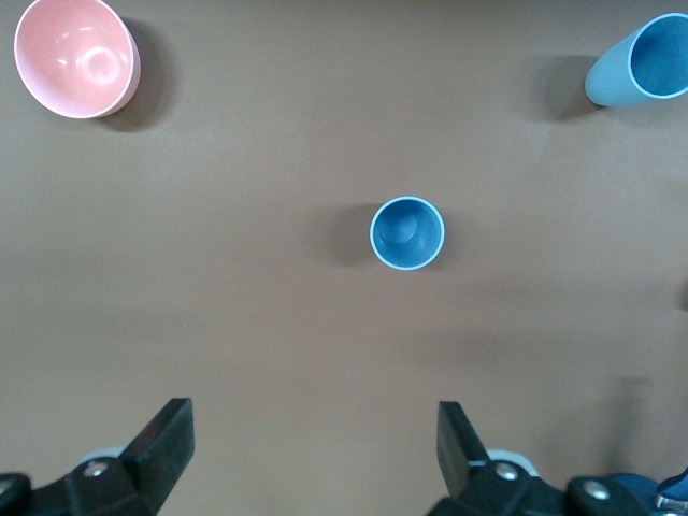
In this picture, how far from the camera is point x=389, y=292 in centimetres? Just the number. 56.1
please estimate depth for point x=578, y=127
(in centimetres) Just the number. 51.8
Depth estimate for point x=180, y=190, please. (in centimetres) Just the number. 54.4
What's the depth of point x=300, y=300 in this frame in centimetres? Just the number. 56.6
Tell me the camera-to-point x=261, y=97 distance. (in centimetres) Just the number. 52.2
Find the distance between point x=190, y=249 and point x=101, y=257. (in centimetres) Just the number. 12.5
